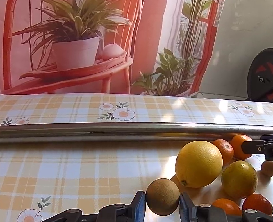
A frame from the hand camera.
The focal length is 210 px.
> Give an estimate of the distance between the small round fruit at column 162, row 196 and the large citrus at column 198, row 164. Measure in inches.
3.8
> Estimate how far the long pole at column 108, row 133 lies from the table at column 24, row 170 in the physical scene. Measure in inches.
4.9
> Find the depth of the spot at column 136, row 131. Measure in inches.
11.3
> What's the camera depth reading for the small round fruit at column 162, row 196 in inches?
5.2
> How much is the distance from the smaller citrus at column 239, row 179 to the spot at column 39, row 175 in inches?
9.6
